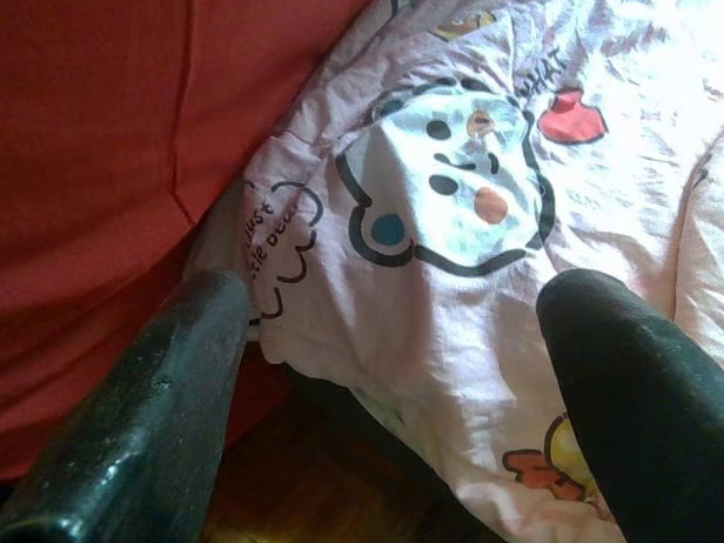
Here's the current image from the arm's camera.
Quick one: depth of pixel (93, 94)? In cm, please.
23.0 cm
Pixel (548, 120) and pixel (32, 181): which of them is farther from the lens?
pixel (548, 120)
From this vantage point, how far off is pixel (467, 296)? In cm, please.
31.0 cm
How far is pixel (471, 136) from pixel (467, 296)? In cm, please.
13.5 cm
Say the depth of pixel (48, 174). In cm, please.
23.4 cm
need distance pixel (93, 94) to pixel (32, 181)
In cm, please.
5.1 cm
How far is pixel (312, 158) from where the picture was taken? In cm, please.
39.6 cm
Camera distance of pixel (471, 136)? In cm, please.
36.8 cm
